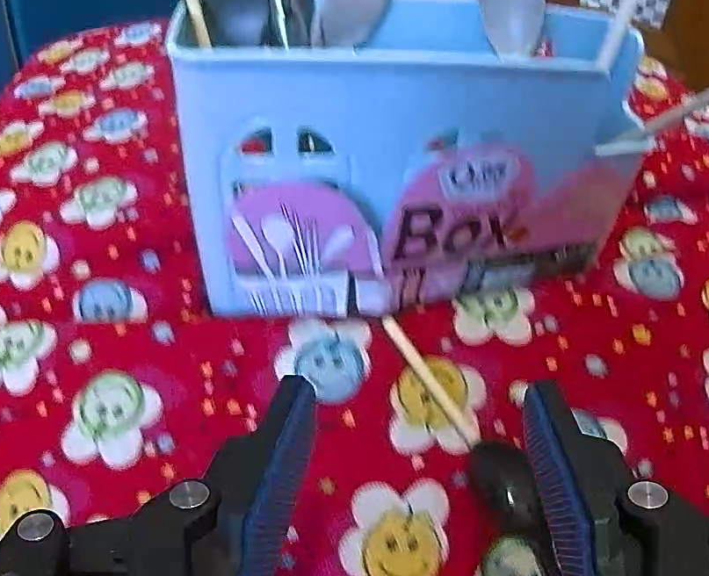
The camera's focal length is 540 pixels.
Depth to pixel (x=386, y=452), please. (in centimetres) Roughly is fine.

About 18 cm.

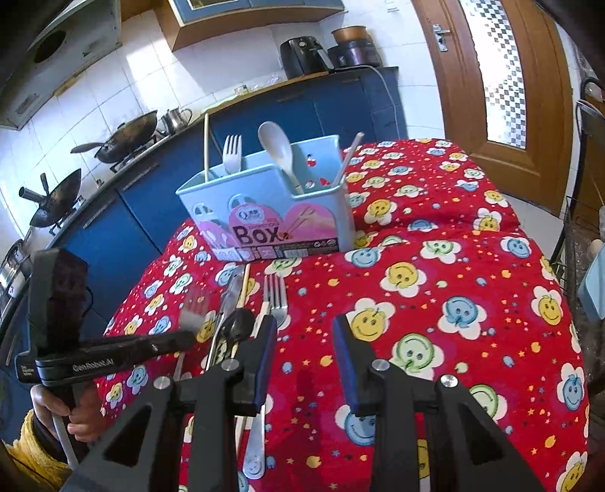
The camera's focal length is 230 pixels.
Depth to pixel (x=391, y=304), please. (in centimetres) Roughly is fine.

About 17 cm.

